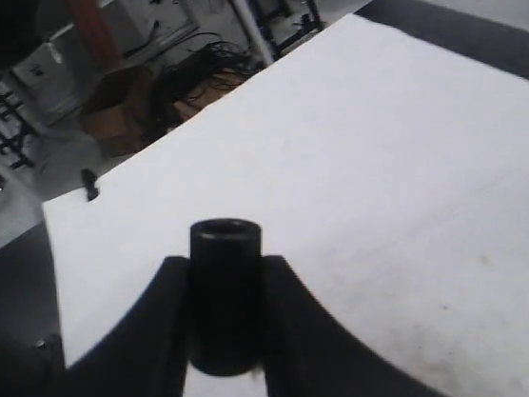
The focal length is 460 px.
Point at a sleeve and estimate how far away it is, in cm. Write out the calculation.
Pixel: (225, 290)
Edge pixels: (226, 218), (226, 376)
Size in the image = 376 − 218 = 158 px
Real size ≈ 3.5 cm
Depth = focal length × real size / size in the image = 460 × 3.5 / 158 = 10.2 cm
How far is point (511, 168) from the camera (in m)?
0.44
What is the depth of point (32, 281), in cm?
64.6
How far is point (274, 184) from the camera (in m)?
0.57
